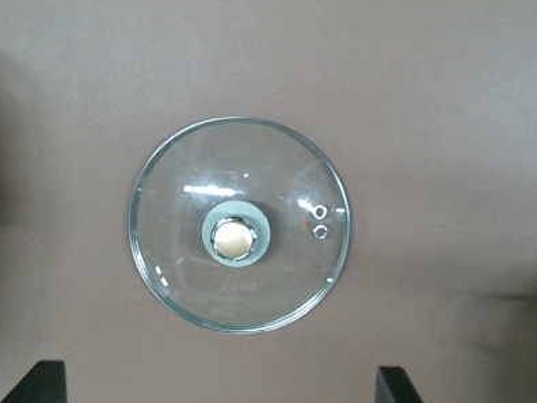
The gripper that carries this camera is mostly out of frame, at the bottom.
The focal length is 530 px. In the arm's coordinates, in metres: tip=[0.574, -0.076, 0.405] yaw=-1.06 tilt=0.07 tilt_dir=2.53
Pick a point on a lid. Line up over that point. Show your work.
Lid: pixel (240, 213)
Where the gripper would land: (268, 209)
Error right in the image: about -0.028 m
Error up in the image: about 0.000 m
Image right, in the arm's axes = (cos(yaw), sin(yaw)) = (cos(-1.06), sin(-1.06)) = (0.489, -0.872)
Image up, in the arm's axes = (-sin(yaw), cos(yaw)) = (0.872, 0.489)
Move = error right * image right + error up * image up = -0.028 * (0.489, -0.872) + 0.000 * (0.872, 0.489) = (-0.014, 0.024) m
Goal = tip + move = (0.574, -0.076) + (-0.014, 0.024) = (0.560, -0.052) m
Length of the move = sqrt((-0.014)^2 + 0.024^2) = 0.028 m
Already lined up (within 0.02 m)? 0.028 >= 0.02, so no
